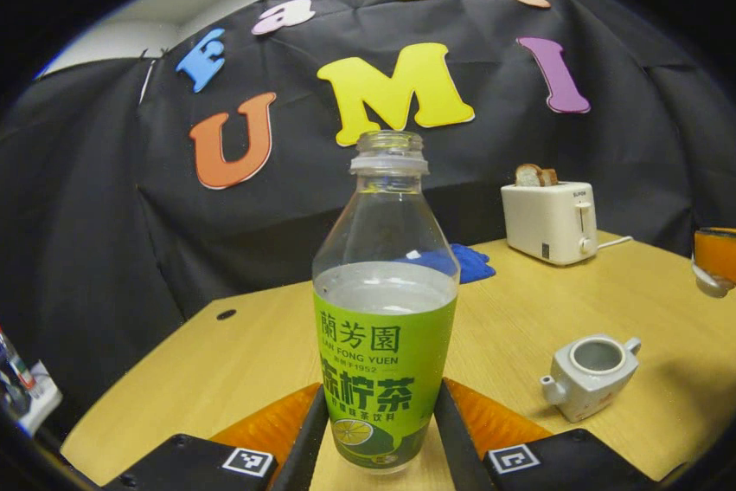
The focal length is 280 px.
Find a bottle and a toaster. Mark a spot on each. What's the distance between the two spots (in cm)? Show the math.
Bottle: pixel (383, 264), depth ~ 9.3 cm
Toaster: pixel (548, 212), depth ~ 40.5 cm
Offset in the image plane ~ 31.6 cm
Depth offset = 40.5 - 9.3 = 31.2 cm
Straight-line distance = sqrt(offset in the image plane**2 + depth offset**2) = sqrt(31.6**2 + 31.2**2) = 44.4 cm
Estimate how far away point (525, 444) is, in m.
0.07
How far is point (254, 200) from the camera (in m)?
0.64
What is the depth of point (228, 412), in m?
0.25
